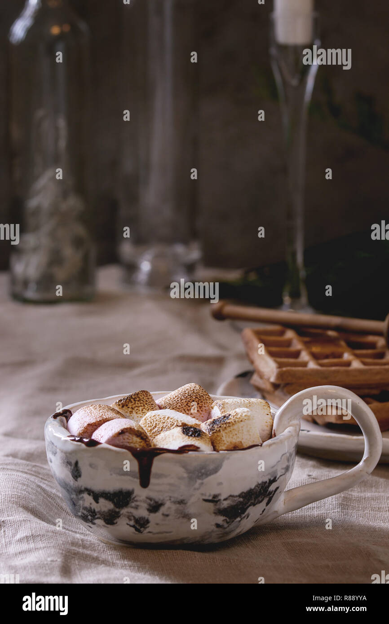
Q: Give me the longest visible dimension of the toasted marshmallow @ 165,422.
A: I'd put the toasted marshmallow @ 165,422 at 27 mm.
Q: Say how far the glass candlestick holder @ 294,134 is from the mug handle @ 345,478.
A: Approximately 511 mm.
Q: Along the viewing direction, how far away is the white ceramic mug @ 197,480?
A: Looks like 450 mm.
